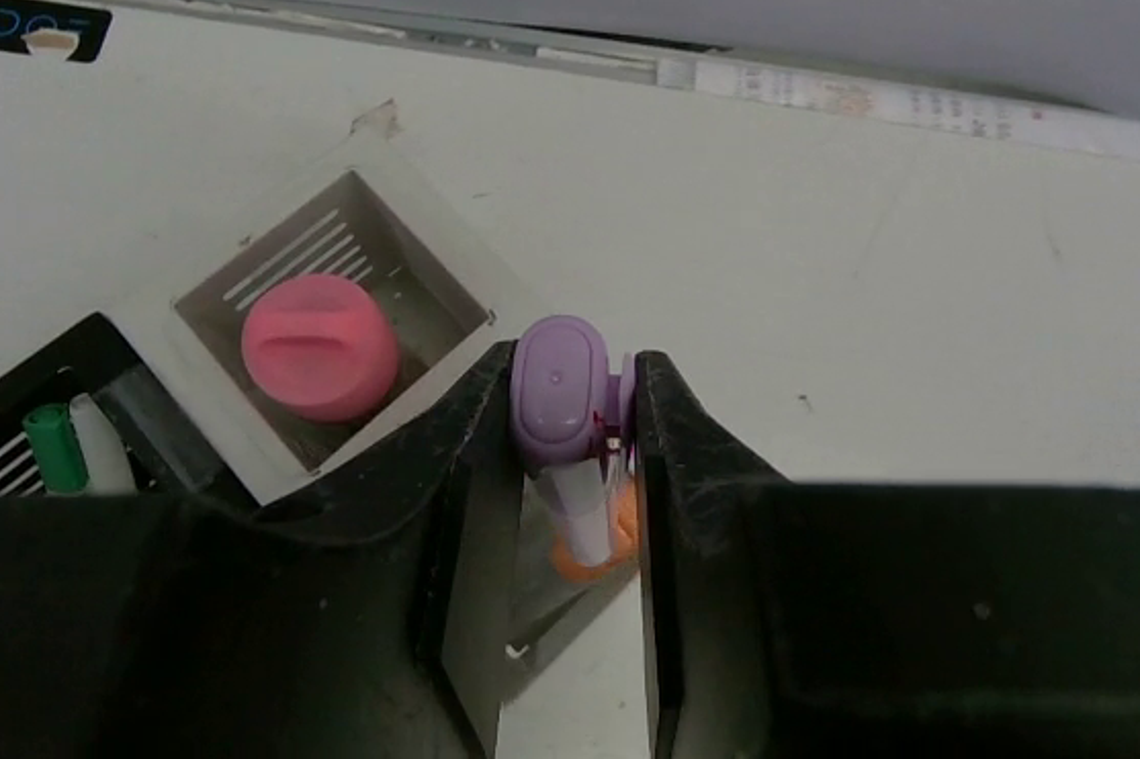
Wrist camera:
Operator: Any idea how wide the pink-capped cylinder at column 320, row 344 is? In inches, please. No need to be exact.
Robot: Roughly 2 inches
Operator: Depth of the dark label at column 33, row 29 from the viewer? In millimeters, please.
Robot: Roughly 429 millimeters
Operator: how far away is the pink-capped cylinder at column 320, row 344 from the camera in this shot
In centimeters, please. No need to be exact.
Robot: Roughly 23 centimeters
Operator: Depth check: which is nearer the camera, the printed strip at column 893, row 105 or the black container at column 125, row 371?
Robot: The black container
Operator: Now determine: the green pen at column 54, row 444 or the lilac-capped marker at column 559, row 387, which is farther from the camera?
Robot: The green pen
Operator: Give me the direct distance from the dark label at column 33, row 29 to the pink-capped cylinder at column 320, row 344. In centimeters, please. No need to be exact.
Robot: Roughly 34 centimeters
